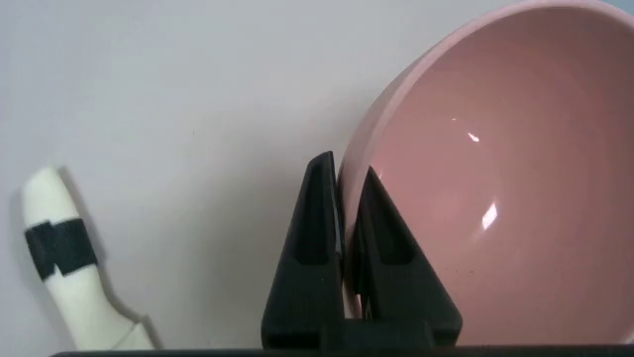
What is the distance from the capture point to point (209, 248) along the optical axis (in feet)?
0.603

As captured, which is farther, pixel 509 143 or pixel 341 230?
pixel 509 143

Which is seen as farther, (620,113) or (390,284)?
(620,113)

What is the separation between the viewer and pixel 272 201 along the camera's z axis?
0.206 m

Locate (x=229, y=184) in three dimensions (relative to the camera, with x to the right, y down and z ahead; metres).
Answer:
(-0.053, 0.001, 0.203)

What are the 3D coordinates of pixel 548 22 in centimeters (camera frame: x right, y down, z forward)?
(7.6, -5.2, 10.1)

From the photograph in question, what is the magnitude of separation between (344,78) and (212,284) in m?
0.177

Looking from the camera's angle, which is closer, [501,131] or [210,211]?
[501,131]

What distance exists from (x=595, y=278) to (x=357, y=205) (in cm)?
12.9

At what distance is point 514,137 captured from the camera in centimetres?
14.8

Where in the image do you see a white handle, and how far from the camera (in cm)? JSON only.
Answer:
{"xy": [64, 263], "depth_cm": 14.9}

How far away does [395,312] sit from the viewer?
63mm

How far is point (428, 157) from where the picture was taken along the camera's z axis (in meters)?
0.146

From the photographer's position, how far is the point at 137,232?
0.578 feet

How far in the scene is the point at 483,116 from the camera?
143 mm

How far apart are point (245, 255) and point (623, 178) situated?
0.611 feet

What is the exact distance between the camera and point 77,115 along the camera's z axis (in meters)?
0.193
